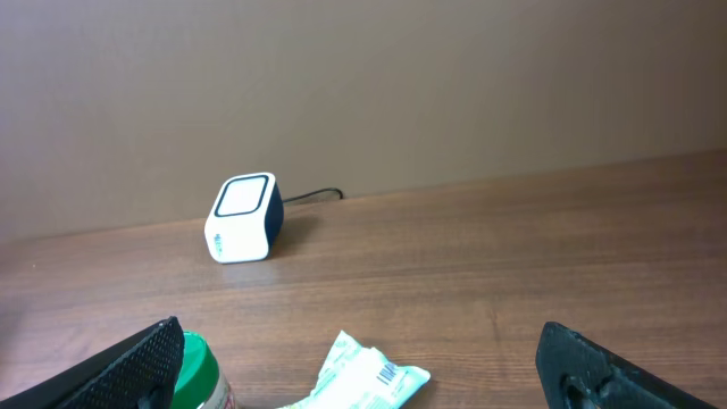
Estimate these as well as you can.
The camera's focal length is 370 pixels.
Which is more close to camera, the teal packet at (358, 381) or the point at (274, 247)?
The teal packet at (358, 381)
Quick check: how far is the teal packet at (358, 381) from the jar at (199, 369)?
109 mm
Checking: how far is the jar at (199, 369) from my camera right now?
230 mm
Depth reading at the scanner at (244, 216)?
504 mm
